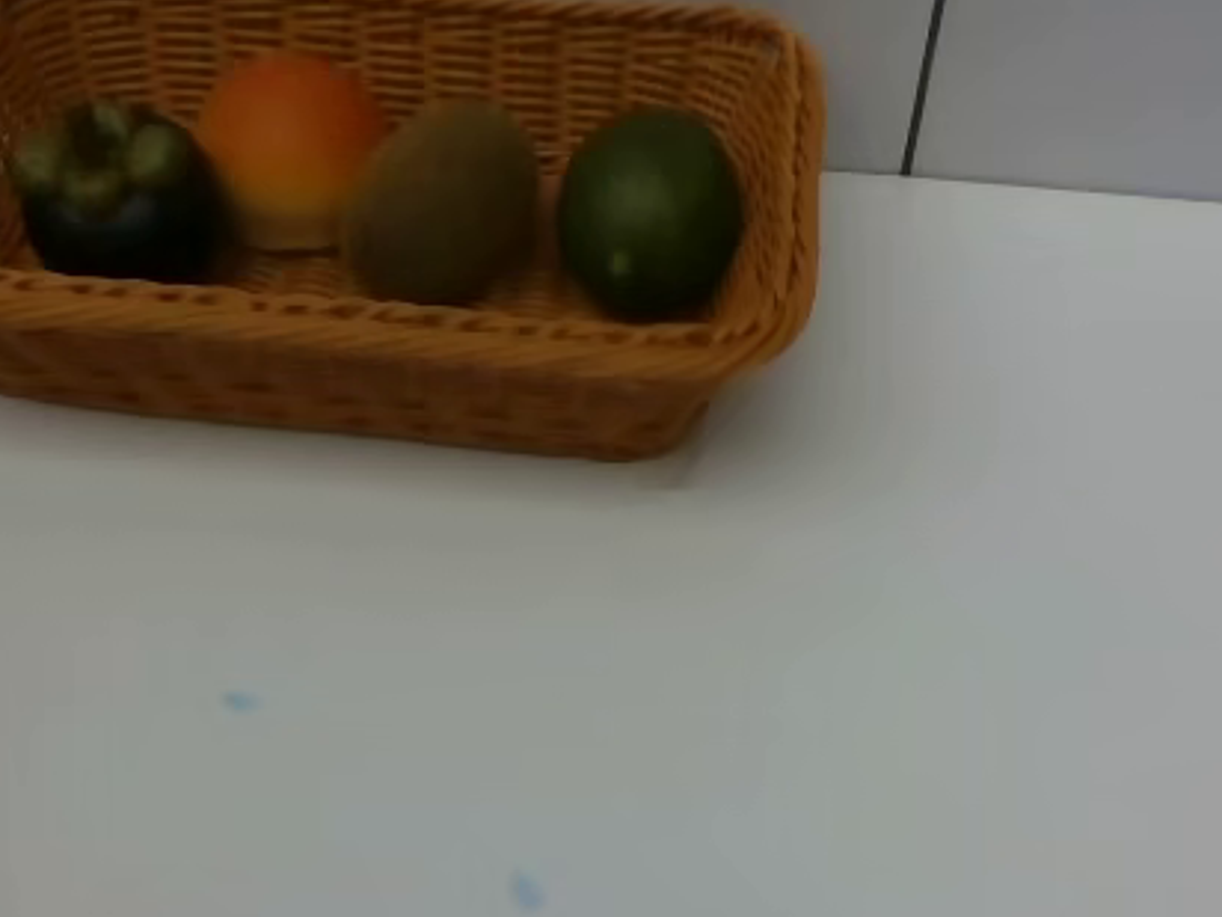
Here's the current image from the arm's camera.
Operator: Which is the smaller object in reality, the orange basket at (286, 348) or the orange-red fruit at (292, 129)?
Robot: The orange-red fruit
Operator: To head to the orange basket at (286, 348), should the orange-red fruit at (292, 129) move down or up in the image?
Robot: Down
Operator: Please say which way the orange basket at (286, 348) must be moved horizontally for it to be centred in this photo.
Robot: Right
Operator: The camera is staying still. Which way should the orange-red fruit at (292, 129) move so it's centred from side to side in the photo?
Robot: Right
